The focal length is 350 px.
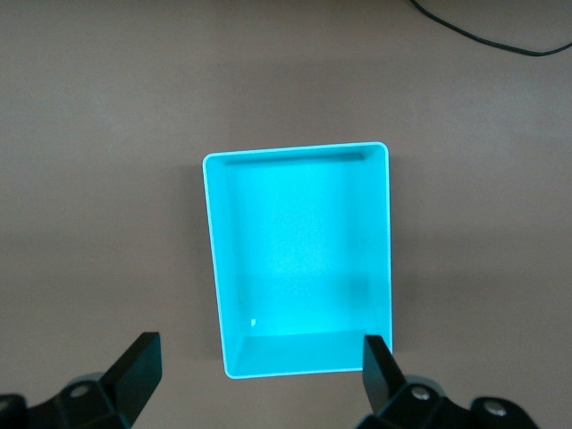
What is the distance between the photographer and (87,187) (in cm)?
55.5

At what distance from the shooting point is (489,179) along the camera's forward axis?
0.552 metres

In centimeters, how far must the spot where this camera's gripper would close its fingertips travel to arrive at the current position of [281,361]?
38.4

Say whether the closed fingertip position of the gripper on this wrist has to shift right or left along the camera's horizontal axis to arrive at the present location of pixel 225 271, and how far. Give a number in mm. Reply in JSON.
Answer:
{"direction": "left", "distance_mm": 81}

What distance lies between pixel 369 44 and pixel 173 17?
0.979 ft

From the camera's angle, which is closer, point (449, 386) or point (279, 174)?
point (279, 174)

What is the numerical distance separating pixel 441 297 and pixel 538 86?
0.366 m

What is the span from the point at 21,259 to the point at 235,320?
0.376 meters

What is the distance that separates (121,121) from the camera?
539 millimetres

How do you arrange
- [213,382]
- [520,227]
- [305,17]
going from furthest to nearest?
[213,382]
[520,227]
[305,17]

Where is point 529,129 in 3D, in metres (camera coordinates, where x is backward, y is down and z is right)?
(-0.540, -0.137, 0.381)

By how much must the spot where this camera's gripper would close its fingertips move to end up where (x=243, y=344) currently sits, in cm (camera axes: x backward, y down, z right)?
(-39.8, 15.0, -6.2)

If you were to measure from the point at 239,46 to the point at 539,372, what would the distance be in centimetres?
74.4

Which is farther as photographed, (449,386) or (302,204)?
(449,386)

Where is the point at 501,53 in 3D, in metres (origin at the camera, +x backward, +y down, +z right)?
(-0.524, -0.249, 0.327)

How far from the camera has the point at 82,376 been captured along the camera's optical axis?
60.4 cm

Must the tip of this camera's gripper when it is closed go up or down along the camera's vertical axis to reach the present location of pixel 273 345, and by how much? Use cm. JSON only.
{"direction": "down", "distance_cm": 14.8}

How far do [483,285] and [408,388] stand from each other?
55.6 centimetres

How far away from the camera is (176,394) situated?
609 mm

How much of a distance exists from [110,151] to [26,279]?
10.43 inches

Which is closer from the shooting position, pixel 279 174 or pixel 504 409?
pixel 504 409

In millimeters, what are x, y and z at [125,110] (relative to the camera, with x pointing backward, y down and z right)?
(-537, -165, -254)

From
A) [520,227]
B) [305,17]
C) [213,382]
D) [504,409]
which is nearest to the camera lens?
[504,409]

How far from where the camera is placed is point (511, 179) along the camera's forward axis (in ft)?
1.811

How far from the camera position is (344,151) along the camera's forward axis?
50.8 centimetres

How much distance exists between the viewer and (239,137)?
543 mm

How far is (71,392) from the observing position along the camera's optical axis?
103 mm
